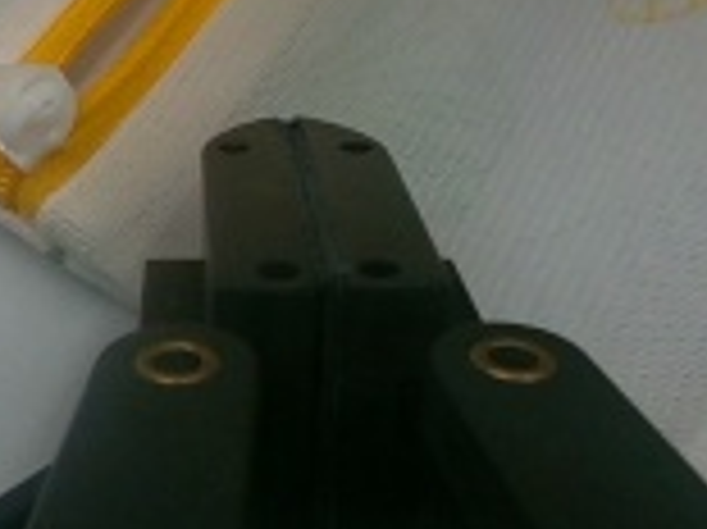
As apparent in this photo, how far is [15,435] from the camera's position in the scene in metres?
0.090

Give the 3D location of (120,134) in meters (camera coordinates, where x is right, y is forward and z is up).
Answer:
(-0.025, 0.102, 0.014)

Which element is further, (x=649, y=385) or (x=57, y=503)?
(x=649, y=385)

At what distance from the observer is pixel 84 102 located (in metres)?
0.102

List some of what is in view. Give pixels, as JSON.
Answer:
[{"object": "mesh bag", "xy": [531, 34]}]

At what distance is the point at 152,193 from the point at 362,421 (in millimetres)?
37

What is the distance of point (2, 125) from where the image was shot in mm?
97

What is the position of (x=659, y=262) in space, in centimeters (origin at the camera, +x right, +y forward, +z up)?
(3.0, 10.5, 0.0)

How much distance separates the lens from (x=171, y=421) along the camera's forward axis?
0.060m

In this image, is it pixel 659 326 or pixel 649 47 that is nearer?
pixel 659 326

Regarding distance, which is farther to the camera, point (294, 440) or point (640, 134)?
point (640, 134)

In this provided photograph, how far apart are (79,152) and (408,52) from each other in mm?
39

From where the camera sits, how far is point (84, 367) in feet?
0.304

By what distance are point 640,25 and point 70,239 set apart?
0.075 meters

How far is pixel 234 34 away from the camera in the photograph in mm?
111

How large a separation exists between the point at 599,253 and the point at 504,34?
29 millimetres

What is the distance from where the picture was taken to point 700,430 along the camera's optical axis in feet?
0.321

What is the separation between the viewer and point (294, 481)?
0.252 feet
